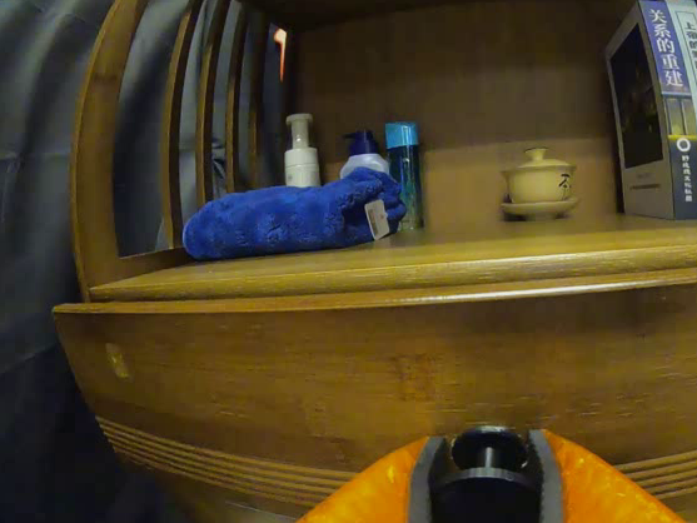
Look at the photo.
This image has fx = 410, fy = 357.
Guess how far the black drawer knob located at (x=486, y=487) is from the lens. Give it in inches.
about 3.8in
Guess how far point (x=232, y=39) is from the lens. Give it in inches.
about 19.7in
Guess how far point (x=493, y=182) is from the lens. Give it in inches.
about 21.4in
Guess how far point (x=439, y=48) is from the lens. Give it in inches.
about 21.4in
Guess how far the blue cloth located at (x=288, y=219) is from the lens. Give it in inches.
about 13.5in
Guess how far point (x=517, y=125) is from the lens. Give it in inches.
about 20.4in
